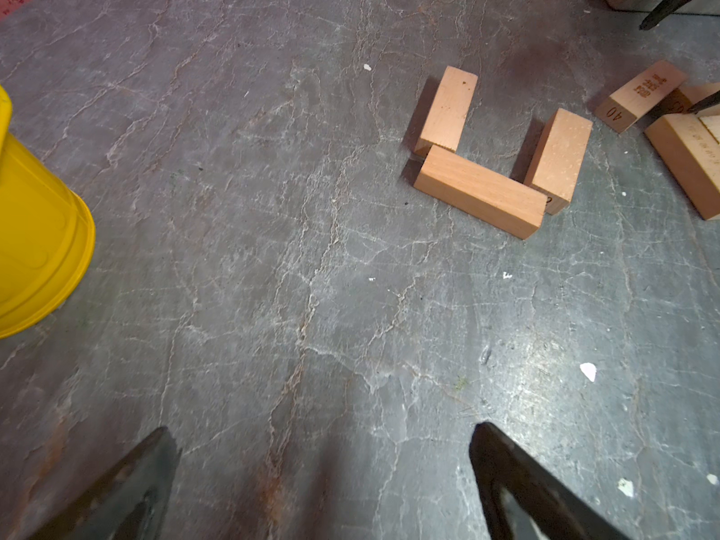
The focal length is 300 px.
Input: In this picture, the block located at column 485, row 194 is left of the gripper or right?
Output: right
Input: gripper pushed 200 millimetres where it points... still short of the block located at column 485, row 194?
Output: no
